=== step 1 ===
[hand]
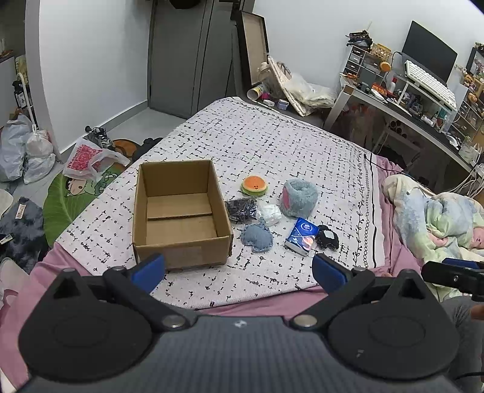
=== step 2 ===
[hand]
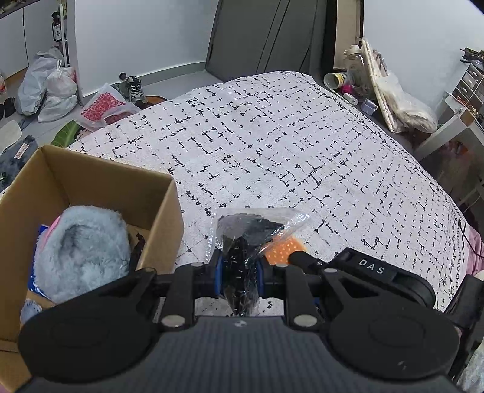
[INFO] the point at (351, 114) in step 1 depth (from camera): 101.9 centimetres.
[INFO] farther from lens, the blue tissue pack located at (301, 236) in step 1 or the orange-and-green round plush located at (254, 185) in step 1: The orange-and-green round plush.
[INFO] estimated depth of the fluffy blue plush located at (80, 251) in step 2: 12.8 centimetres.
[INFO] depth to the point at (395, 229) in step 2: 28.6 centimetres.
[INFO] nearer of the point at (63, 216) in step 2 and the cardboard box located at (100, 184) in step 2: The point at (63, 216) in step 2.
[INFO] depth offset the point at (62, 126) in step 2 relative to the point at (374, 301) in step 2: 75.2 centimetres.
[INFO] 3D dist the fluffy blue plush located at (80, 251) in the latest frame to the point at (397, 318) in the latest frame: 18.0 centimetres.
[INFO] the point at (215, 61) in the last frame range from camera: 130.3 centimetres.
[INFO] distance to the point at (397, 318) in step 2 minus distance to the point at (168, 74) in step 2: -113.8 centimetres.
